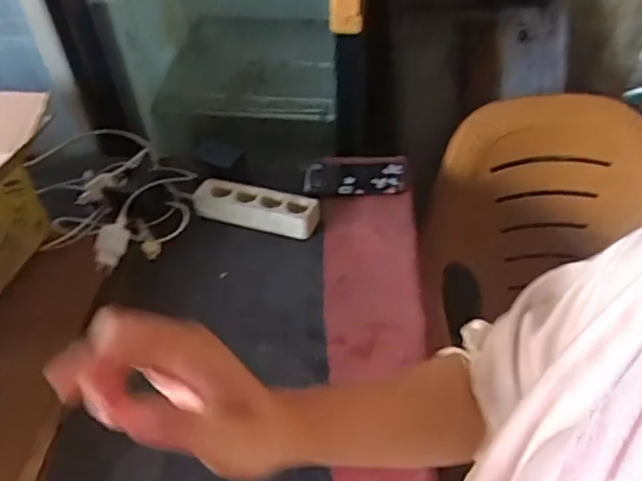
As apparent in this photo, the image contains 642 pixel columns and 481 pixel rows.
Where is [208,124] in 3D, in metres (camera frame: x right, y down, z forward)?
(-0.242, -0.250, 1.216)

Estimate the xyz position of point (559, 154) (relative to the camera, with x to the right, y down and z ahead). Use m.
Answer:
(0.475, -0.172, 1.124)

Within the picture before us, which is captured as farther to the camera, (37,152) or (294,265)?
(37,152)

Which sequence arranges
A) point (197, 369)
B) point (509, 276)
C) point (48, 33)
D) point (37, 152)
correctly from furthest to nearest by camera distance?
point (509, 276), point (37, 152), point (48, 33), point (197, 369)

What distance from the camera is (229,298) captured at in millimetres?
805

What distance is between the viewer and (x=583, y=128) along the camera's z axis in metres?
1.115

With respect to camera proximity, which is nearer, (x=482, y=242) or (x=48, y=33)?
(x=48, y=33)

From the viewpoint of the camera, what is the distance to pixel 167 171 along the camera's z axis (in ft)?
3.203

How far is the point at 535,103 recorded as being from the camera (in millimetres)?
1077

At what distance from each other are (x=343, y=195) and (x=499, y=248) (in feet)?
1.333

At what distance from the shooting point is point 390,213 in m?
0.914

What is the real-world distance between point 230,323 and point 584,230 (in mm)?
784

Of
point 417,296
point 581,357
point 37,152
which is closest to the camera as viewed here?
point 581,357

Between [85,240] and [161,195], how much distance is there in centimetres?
14.1

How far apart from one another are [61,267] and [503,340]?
688 mm

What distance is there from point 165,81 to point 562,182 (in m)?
0.835

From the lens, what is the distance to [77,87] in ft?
3.287

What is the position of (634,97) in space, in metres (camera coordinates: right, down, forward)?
(1.132, -0.516, 2.041)

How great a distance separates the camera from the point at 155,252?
86.0 centimetres

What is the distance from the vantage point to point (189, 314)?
2.615 ft

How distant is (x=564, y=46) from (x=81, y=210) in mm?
1422

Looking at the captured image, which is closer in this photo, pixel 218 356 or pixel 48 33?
pixel 218 356

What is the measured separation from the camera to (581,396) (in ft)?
0.975
